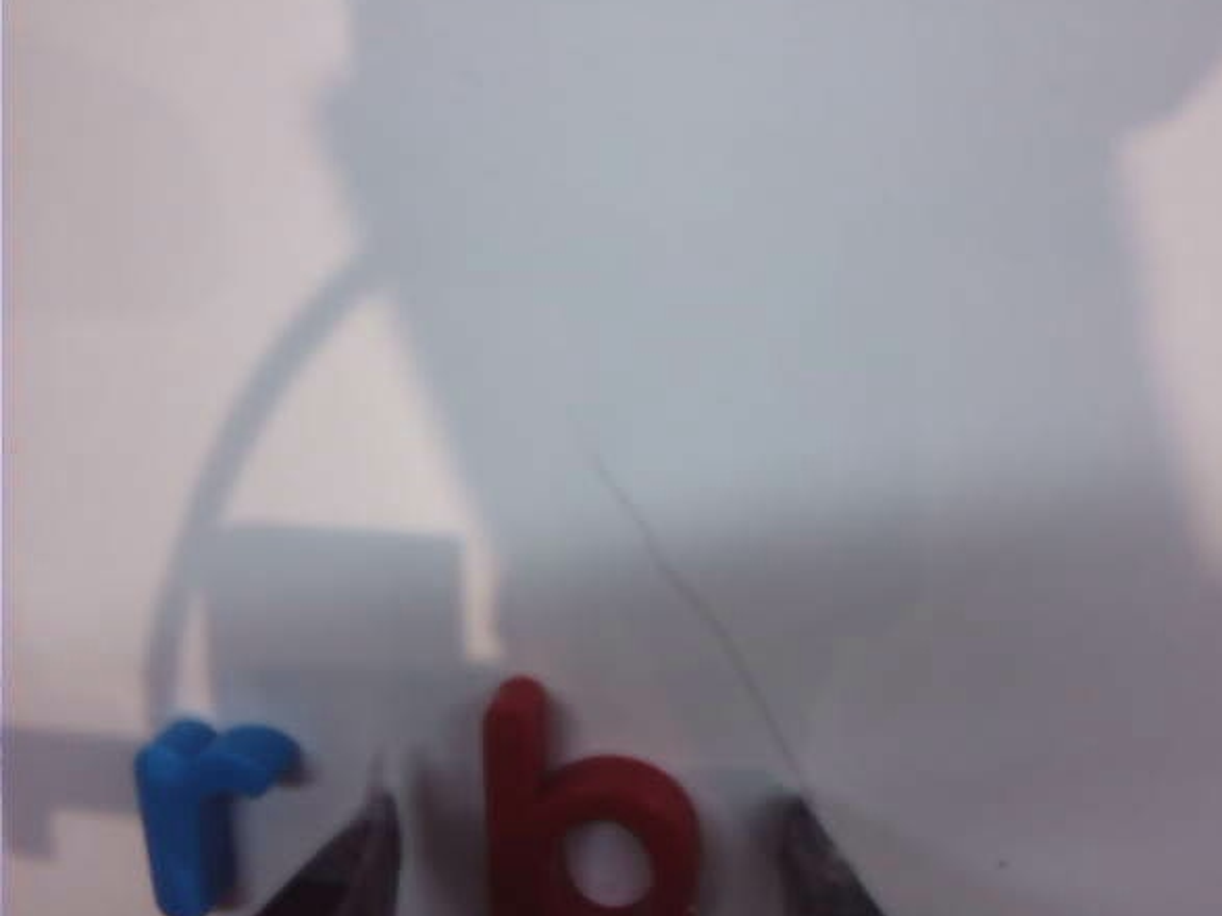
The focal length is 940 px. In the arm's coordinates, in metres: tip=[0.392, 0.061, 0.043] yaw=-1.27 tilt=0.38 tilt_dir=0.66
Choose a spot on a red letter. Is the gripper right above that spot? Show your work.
Red letter: at (533, 806)
Where the gripper would land: (600, 793)
Gap right in the image ≈ -0.007 m
Gap up in the image ≈ -0.002 m
Image right, in the arm's axes = (cos(yaw), sin(yaw)) = (cos(-1.27), sin(-1.27)) = (0.296, -0.955)
Image up, in the arm's axes = (-sin(yaw), cos(yaw)) = (0.955, 0.296)
Move = gap right · image right + gap up · image up = -0.007 · (0.296, -0.955) + (-0.002) · (0.955, 0.296) = (-0.004, 0.006) m
New position = tip + move = (0.392, 0.061) + (-0.004, 0.006) = (0.388, 0.067) m
Distance to move = √((-0.004)² + 0.006²) = 0.007 m
Lined up (within 0.02 m)? 0.007 < 0.02, so yes
